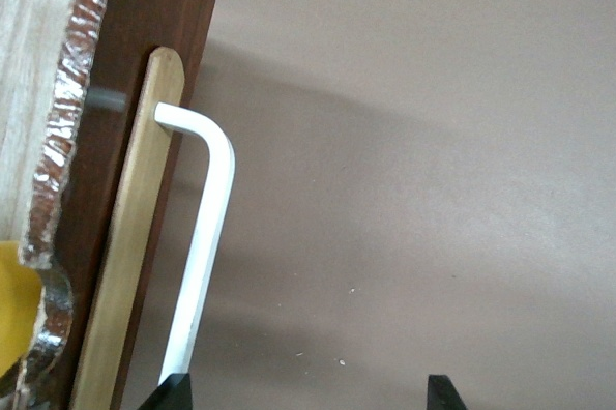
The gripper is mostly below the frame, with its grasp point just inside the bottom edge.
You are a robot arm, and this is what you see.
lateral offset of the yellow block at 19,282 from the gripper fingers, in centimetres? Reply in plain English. Centering the tool tip on the yellow block at 19,282 calls for a sideways translation of 10.4 centimetres to the left.
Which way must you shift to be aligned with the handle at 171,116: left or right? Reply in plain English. The handle at 171,116 is positioned to the gripper's left.
